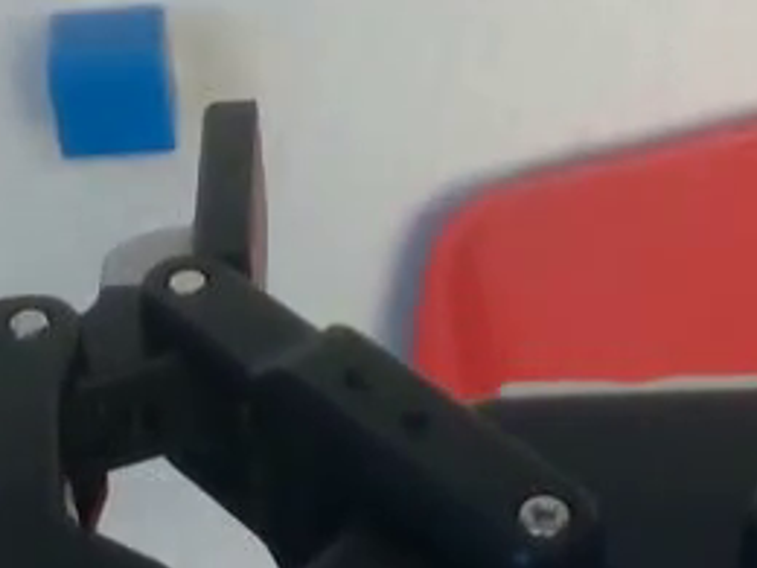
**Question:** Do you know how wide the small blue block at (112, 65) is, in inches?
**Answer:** The estimated width of the small blue block at (112, 65) is 1.2 inches.

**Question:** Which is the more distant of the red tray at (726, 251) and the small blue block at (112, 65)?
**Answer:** Of the red tray at (726, 251) and the small blue block at (112, 65), the one with the larger depth is the red tray.

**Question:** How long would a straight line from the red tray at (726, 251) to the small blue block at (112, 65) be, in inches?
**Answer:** The distance of the red tray at (726, 251) from the small blue block at (112, 65) is about 7.5 inches.

